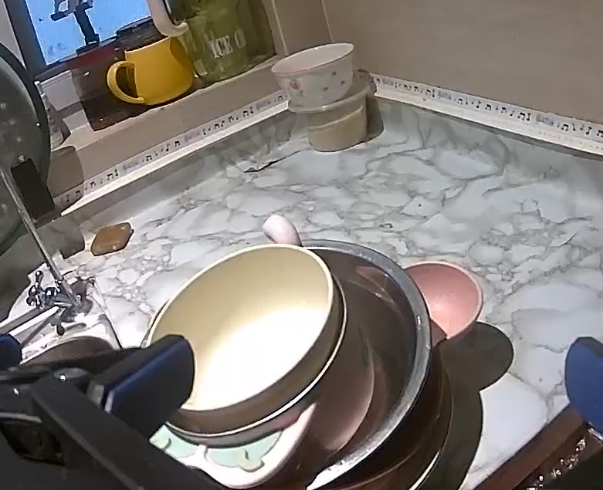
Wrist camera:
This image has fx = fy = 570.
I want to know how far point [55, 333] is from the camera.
approx. 24.3 inches
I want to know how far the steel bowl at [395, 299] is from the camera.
approx. 13.5 inches
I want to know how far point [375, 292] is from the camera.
approx. 14.3 inches
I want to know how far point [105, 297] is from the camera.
approx. 24.1 inches
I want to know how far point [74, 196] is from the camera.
approx. 28.5 inches
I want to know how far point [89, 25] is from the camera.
approx. 27.9 inches
